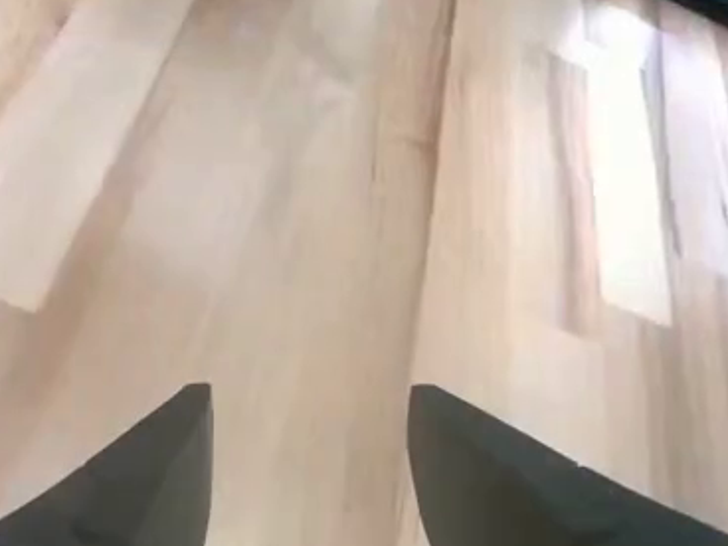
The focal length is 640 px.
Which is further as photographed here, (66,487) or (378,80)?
(378,80)

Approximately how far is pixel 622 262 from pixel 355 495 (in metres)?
0.200

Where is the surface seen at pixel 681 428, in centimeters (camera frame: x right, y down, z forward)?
(13.9, 7.0, 30.8)

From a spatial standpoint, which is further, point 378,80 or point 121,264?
point 378,80

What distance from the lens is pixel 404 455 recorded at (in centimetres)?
23.9

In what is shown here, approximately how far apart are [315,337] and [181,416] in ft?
0.529

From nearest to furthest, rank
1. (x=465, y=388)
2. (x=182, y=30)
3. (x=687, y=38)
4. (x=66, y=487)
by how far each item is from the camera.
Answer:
(x=66, y=487) → (x=465, y=388) → (x=182, y=30) → (x=687, y=38)

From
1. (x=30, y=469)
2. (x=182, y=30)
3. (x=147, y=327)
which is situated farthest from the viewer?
(x=182, y=30)

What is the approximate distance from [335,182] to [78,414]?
15.2cm

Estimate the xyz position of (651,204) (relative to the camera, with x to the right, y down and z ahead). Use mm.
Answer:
(156, -37, 384)

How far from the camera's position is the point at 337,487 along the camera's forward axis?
221 mm

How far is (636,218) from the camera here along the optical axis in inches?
14.65

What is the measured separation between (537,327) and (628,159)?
0.494 ft

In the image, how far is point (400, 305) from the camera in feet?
0.897

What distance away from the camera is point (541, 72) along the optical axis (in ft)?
1.339

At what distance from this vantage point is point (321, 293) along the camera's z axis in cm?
25.9

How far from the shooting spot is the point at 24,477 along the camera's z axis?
0.178 meters

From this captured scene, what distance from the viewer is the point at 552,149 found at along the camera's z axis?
0.373 m

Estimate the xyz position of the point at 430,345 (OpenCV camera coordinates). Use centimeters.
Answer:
(2.6, 3.0, 27.0)

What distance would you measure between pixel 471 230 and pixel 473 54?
13.0cm

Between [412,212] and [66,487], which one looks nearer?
[66,487]

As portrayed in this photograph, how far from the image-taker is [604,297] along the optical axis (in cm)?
33.0

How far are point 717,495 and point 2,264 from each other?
1.003ft
